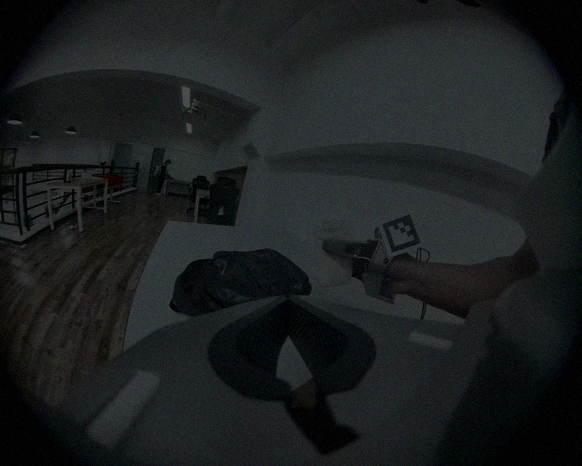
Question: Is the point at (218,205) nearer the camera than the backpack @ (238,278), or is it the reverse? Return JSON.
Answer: {"result": "backpack @ (238,278)"}

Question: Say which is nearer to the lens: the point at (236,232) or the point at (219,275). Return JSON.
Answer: {"result": "point at (219,275)"}

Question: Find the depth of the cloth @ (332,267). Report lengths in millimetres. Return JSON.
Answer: {"result_mm": 284}

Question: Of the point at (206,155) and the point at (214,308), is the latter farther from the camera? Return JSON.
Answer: {"result": false}

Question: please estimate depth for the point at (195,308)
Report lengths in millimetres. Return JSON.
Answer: {"result_mm": 220}

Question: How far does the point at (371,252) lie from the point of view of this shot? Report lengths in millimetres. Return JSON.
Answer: {"result_mm": 225}

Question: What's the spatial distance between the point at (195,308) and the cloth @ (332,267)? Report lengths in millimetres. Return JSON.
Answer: {"result_mm": 294}

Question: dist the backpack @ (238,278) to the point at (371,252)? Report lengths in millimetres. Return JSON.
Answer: {"result_mm": 334}

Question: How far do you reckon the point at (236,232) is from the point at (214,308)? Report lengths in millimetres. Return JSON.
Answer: {"result_mm": 681}

